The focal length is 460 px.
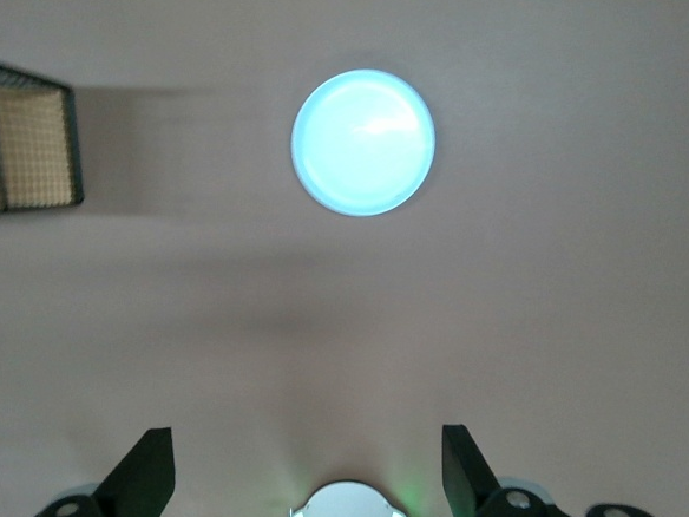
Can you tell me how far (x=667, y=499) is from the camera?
0.710 m

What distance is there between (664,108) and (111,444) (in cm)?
93.8

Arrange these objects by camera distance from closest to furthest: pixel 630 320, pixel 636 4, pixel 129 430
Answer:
pixel 636 4 < pixel 630 320 < pixel 129 430

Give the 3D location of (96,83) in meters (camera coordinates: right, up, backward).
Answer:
(-0.333, 0.235, -0.607)

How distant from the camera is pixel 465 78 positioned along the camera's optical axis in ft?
1.961

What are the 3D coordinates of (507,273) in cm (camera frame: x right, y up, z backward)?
(23.0, -2.1, -64.6)

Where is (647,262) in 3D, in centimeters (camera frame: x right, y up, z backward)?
(42.2, -0.6, -63.8)

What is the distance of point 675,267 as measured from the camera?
0.639 metres

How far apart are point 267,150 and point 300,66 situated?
0.382 feet

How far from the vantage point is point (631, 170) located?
61.4cm

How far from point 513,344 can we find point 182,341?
19.31 inches

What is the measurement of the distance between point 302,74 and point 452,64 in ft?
0.639

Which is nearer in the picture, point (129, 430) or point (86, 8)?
point (86, 8)

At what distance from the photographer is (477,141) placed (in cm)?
61.3

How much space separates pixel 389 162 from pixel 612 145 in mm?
296

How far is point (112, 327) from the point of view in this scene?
0.675m

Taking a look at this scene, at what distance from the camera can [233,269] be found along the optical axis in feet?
2.145

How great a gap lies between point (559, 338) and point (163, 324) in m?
0.583

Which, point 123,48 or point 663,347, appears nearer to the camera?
point 123,48

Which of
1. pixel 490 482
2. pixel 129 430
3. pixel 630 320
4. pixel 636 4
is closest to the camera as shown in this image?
pixel 490 482

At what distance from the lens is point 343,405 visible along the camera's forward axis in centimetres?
69.1

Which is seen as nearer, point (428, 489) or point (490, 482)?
point (490, 482)

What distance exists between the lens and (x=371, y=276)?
652 mm
